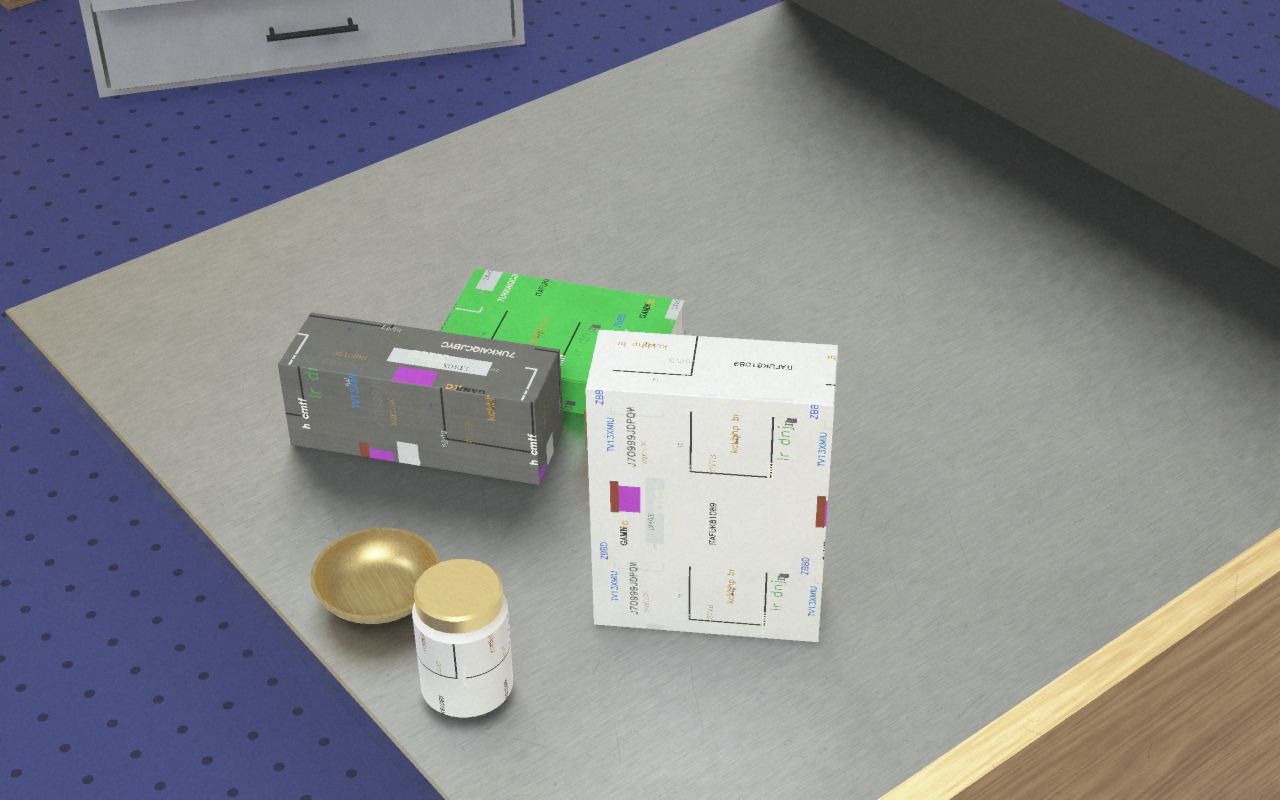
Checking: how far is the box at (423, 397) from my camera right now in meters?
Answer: About 1.45 m.
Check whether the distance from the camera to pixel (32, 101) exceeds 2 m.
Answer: Yep
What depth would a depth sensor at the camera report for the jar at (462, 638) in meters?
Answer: It's 1.25 m away.
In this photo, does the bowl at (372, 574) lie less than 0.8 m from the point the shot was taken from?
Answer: Nope
